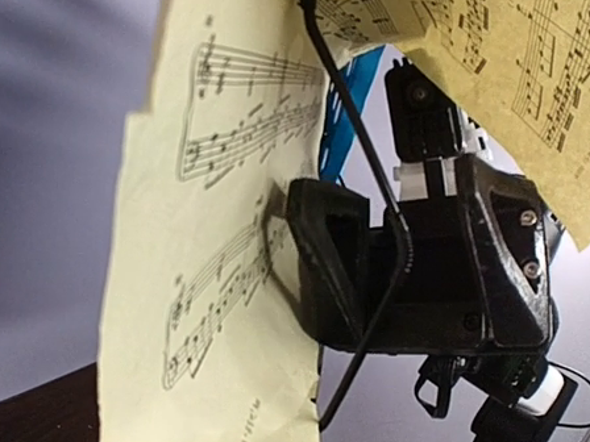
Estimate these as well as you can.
How much distance lies between the point at (381,328) and the point at (449,254), point to point?
Options: 4.3cm | 6.9cm
Answer:
4.3cm
What's the camera depth reading for the point at (42,41)?
Options: 21.7cm | 104.0cm | 47.5cm
Answer:
47.5cm
How much distance separates the camera from the point at (74,113)?
Options: 37.5cm | 58.6cm
Answer:
58.6cm
is the point at (489,421) further away than 120cm from cam
Options: No | Yes
Answer:
No
Camera-wise, the point at (381,328) or the point at (256,104), which is closer?
Options: the point at (256,104) | the point at (381,328)
Answer:
the point at (256,104)
Tell me how far it is between the point at (74,113) and the point at (225,96).
Options: 29.7cm | 60.3cm | 14.7cm
Answer:
60.3cm
In this picture, how far from the camera is the point at (449,254)?
Options: 3.8cm | 10.7cm | 18.1cm | 6.4cm
Answer:
18.1cm
